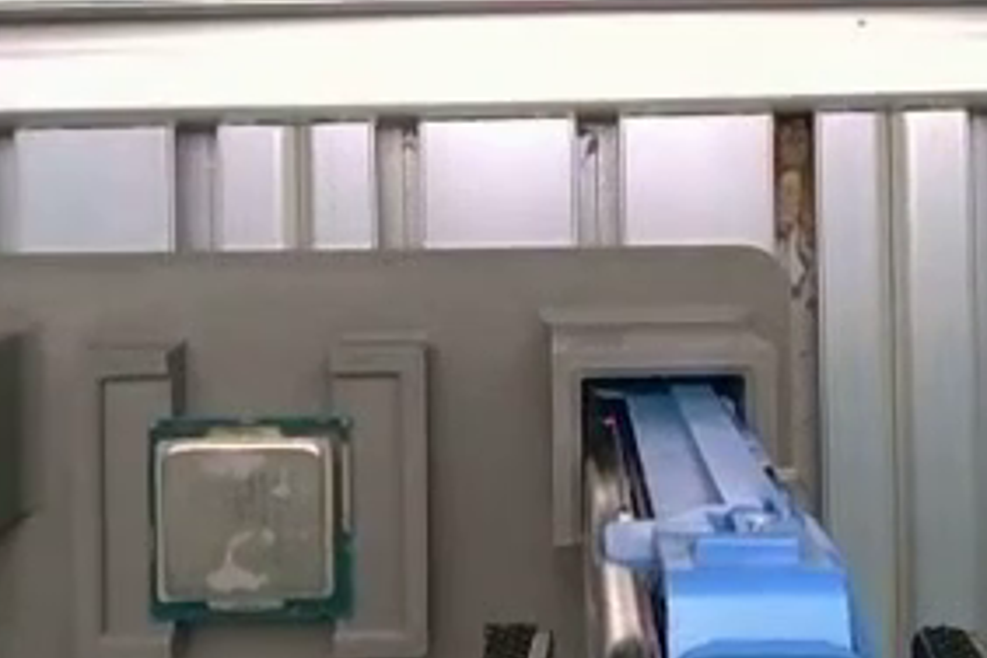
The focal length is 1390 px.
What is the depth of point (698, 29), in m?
0.281
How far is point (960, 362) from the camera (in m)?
0.282
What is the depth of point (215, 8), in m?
0.275
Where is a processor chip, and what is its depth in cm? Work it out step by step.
Position in the image: (250, 495)
Opposite edges: (248, 420), (252, 616)
Size in pixels = sqrt((252 - 248)**2 + (616 - 420)**2) = 196 px
Actual size ~ 3.6 cm
Distance = focal length * actual size / size in pixels = 1390 * 3.6 / 196 = 25.5 cm
